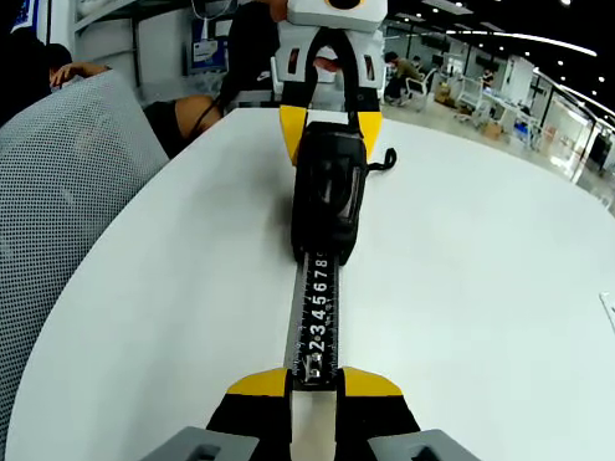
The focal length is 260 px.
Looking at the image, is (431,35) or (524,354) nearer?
(524,354)

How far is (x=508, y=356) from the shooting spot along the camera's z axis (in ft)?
0.433

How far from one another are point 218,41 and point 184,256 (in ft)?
8.588

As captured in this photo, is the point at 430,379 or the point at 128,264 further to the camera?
the point at 128,264

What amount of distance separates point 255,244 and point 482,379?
19.4 cm

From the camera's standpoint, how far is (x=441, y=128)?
303.1 cm

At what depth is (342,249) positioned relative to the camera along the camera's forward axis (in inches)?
6.95

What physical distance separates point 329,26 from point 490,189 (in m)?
0.310

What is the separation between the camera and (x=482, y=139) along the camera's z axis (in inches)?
119.17

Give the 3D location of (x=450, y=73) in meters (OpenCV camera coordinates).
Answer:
(2.729, -3.078, 3.892)

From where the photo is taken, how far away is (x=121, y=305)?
0.484 ft

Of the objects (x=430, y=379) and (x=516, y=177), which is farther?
(x=516, y=177)

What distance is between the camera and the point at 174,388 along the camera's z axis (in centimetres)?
11.3

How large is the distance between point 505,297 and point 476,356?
0.071 metres

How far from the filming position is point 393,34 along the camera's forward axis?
13.449 ft

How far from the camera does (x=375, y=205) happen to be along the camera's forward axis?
9.95 inches

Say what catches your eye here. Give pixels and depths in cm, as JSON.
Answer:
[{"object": "case", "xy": [327, 203], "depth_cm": 15.9}]

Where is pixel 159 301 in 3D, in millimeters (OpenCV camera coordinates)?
(-101, 47, 155)
